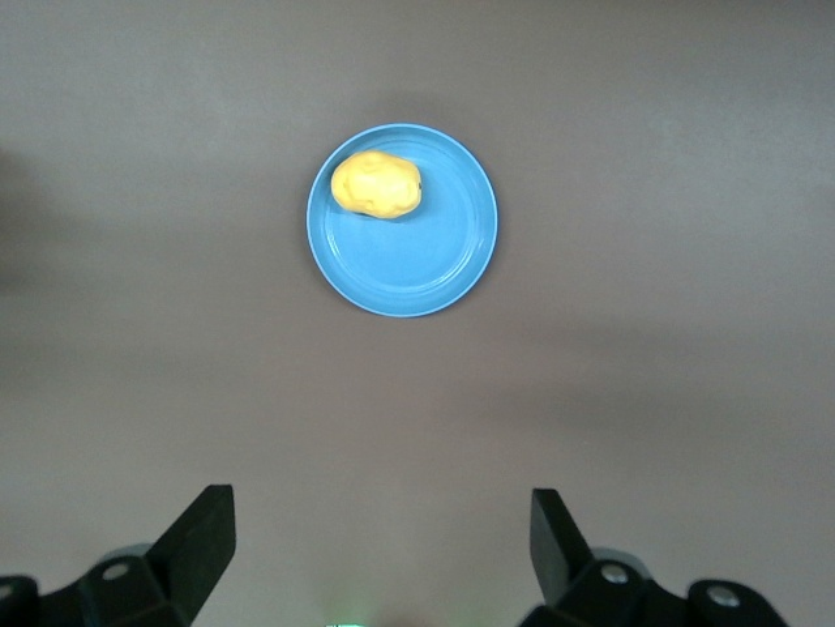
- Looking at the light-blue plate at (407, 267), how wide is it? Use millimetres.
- 200 mm
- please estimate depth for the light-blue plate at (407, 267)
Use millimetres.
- 557 mm
